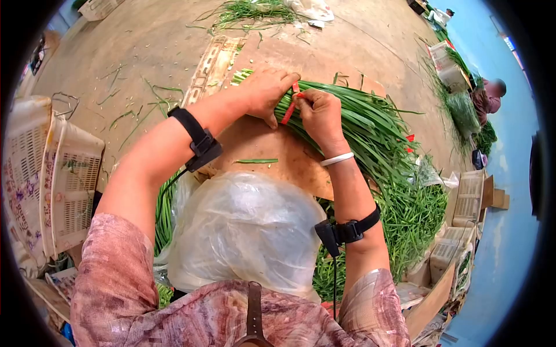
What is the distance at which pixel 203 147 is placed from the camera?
241 millimetres

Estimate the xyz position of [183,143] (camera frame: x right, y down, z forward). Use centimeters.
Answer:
(-11.6, -4.2, 20.7)

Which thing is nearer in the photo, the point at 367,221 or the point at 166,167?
the point at 166,167

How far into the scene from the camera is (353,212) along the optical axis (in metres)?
0.26

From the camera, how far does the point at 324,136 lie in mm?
257

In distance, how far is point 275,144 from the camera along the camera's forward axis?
15.17 inches

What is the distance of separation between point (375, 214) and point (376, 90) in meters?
0.41

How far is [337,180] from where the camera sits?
27.2 cm

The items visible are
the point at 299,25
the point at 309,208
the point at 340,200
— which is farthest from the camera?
the point at 299,25

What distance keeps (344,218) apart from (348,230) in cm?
2.2

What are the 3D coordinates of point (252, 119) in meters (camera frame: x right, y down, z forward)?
(-0.045, -0.122, 0.375)

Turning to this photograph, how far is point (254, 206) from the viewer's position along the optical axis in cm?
30.5

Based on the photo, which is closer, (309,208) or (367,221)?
(367,221)

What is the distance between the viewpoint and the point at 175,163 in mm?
206

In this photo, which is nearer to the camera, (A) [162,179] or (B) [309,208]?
(A) [162,179]

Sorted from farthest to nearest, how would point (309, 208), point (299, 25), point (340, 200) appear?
point (299, 25)
point (309, 208)
point (340, 200)

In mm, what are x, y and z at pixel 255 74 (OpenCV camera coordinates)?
(-34, -196, 304)

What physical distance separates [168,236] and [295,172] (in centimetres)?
45.1

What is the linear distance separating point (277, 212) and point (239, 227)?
73 mm

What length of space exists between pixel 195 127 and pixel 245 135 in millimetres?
167

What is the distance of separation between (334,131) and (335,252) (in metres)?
0.22

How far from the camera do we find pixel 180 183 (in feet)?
1.64

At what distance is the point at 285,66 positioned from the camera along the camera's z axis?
39.8 cm
